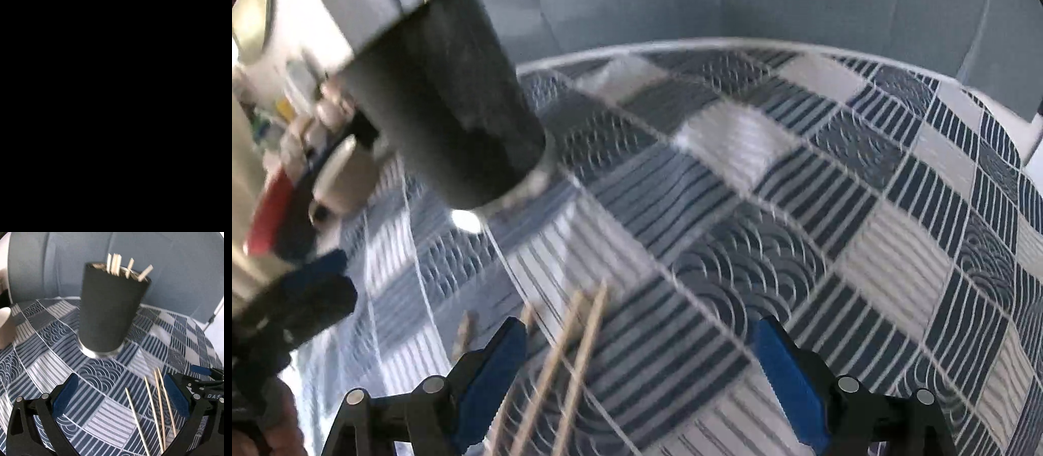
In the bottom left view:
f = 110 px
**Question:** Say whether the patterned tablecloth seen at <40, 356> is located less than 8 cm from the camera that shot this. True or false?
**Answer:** false

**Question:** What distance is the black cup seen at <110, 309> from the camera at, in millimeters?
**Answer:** around 139 mm

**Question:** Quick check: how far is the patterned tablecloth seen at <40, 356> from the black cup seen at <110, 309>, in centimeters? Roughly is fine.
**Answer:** around 17 cm

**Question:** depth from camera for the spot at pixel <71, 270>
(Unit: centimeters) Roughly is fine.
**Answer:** around 26 cm

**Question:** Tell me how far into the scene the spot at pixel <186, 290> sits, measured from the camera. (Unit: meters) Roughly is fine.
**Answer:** around 0.35 m

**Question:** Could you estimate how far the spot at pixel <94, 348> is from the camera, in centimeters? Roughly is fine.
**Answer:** around 21 cm

